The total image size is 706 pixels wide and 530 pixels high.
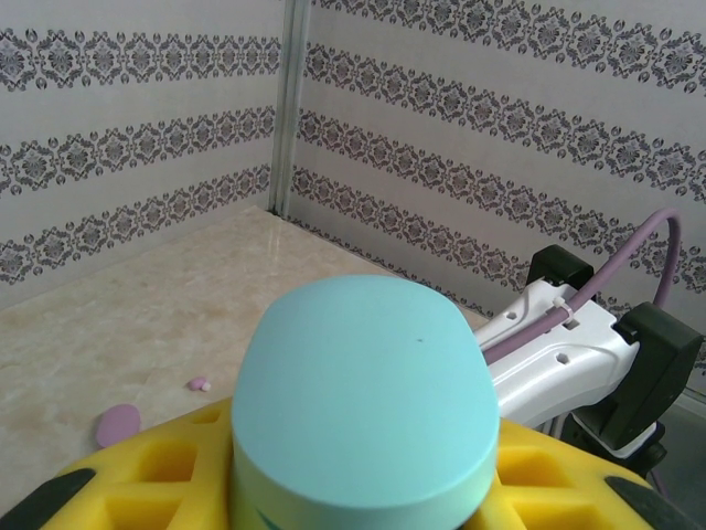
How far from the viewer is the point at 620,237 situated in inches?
28.17

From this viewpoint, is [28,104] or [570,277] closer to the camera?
[570,277]

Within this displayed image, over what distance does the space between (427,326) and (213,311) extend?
676 mm

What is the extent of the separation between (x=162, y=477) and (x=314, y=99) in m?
0.949

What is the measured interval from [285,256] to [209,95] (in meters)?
0.334

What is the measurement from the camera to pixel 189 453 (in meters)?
0.071

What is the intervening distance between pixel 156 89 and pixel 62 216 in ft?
0.819

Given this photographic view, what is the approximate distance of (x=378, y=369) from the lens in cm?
6.8

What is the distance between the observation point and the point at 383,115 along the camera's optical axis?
0.861 m

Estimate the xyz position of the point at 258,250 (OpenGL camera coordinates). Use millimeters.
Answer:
(-178, 38, -891)

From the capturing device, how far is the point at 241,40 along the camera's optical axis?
79.9 centimetres

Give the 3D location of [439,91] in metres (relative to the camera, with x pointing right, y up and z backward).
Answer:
(0.170, 0.321, -0.783)

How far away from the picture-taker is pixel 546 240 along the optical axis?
782mm

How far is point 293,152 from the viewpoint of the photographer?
3.341 ft

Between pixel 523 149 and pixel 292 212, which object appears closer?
pixel 523 149

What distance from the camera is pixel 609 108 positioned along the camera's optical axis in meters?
0.657

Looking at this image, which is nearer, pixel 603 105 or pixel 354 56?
pixel 603 105
